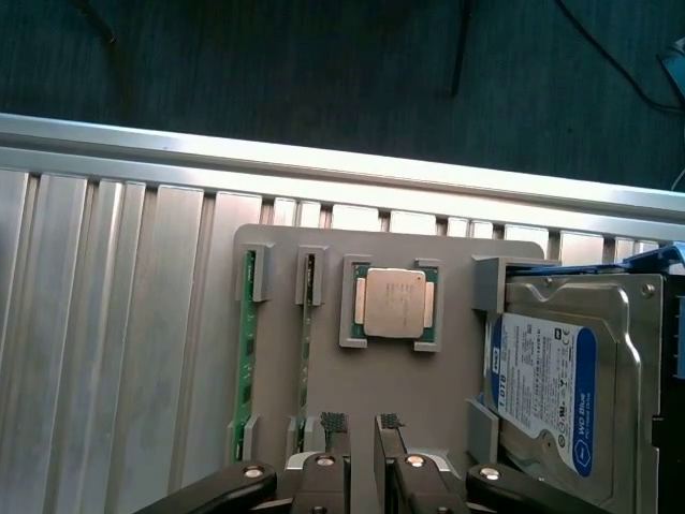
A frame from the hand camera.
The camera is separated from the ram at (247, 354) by 26.0 centimeters.
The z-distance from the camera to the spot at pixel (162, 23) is 113.9 centimeters.
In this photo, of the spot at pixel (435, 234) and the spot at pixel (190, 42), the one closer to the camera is the spot at pixel (435, 234).
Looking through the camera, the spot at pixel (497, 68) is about 118.3 centimeters away.
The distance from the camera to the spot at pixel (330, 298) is 27.7 centimeters.
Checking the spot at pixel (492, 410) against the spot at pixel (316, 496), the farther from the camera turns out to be the spot at pixel (492, 410).
